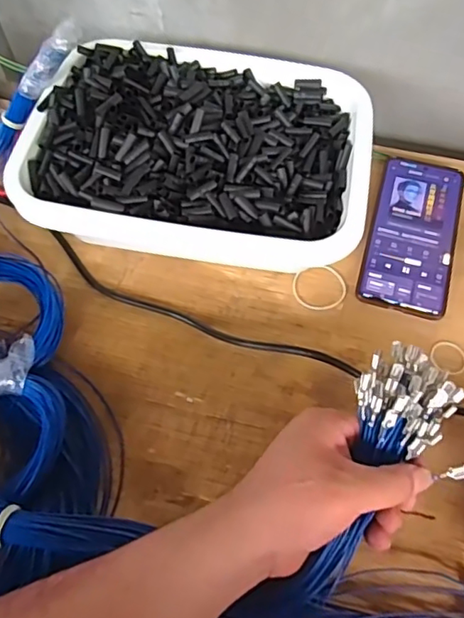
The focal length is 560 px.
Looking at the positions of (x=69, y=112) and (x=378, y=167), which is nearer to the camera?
(x=69, y=112)

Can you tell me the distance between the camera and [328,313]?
494 mm

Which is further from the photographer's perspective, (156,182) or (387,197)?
(387,197)

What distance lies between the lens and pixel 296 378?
0.47 meters

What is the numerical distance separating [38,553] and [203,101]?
377 millimetres

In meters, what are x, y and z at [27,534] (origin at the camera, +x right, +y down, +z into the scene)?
(-0.132, 0.145, 0.382)

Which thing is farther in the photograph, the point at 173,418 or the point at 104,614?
the point at 173,418

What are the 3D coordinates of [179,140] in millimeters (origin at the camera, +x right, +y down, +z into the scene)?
(-45, -145, 475)

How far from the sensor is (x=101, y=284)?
508 mm

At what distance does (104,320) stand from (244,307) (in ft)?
0.40

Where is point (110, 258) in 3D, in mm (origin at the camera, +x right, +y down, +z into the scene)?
(-113, -48, 527)

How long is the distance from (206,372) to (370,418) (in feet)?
0.49

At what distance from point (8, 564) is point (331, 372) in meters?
0.27

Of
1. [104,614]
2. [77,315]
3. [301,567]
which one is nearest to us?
[104,614]

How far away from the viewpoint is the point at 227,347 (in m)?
0.48

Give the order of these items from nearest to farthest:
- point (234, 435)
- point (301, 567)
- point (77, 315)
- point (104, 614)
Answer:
1. point (104, 614)
2. point (301, 567)
3. point (234, 435)
4. point (77, 315)

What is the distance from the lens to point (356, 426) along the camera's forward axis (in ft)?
1.25

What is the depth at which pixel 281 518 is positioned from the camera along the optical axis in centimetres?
34.6

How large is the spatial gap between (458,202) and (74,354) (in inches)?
14.98

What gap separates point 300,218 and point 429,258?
13.6 centimetres

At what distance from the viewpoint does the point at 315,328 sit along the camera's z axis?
489 millimetres

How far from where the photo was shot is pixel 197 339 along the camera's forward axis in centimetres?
48.4

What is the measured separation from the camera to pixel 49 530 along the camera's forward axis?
1.258 feet
